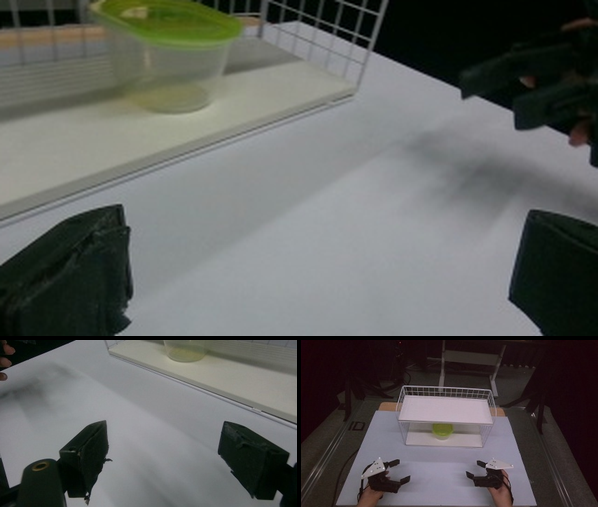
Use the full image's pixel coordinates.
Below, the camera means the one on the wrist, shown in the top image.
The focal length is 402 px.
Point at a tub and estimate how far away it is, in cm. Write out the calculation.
Position in the image: (165, 49)
Edge pixels: (106, 34), (220, 72)
Size in the image = sqrt((220 - 106)^2 + (72 - 34)^2) = 120 px
Actual size ≈ 8.1 cm
Depth = focal length * actual size / size in the image = 402 * 8.1 / 120 = 27.1 cm
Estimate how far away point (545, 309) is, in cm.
8.2
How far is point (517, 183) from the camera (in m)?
0.372
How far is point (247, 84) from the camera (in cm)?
38.0
